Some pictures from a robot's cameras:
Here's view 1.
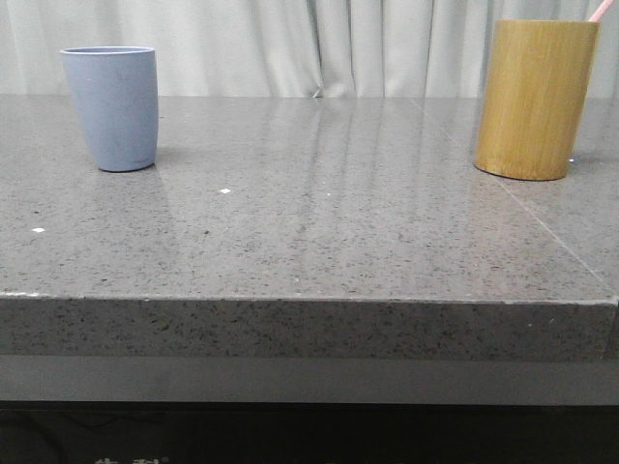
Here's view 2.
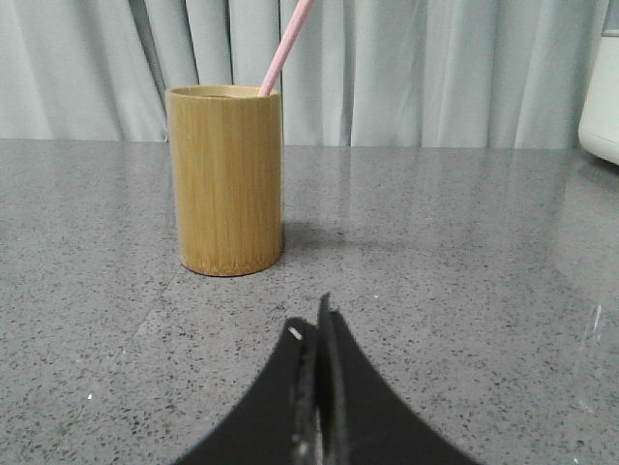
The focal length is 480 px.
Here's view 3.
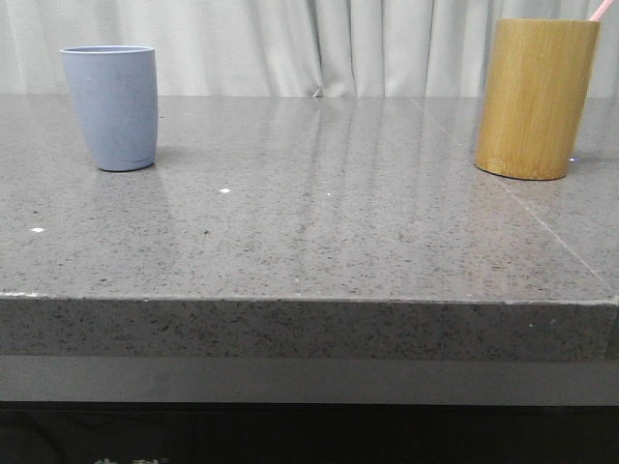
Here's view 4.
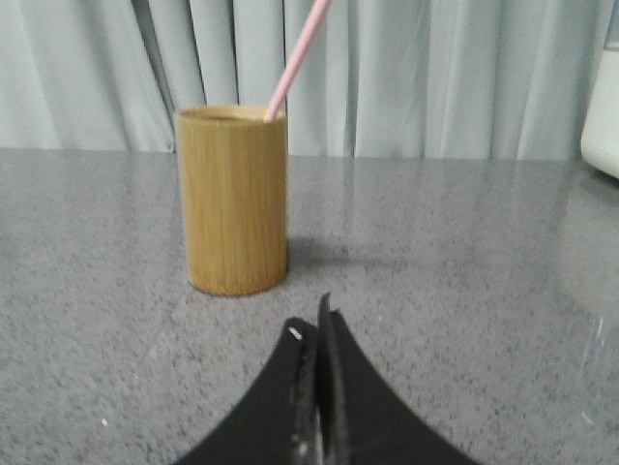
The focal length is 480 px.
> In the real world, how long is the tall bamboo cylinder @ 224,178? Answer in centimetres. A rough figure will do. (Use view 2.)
15 centimeters
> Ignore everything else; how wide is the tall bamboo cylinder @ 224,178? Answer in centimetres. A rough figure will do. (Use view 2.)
8 centimeters
